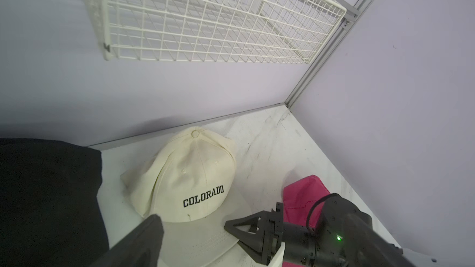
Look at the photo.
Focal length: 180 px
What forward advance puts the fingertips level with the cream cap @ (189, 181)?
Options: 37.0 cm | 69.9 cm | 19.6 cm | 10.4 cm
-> 19.6 cm
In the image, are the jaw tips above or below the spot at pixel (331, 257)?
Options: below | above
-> above
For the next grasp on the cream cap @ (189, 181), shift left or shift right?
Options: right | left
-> left
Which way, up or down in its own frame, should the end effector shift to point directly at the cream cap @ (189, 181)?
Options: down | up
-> down
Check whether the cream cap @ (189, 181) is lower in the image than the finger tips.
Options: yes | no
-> no
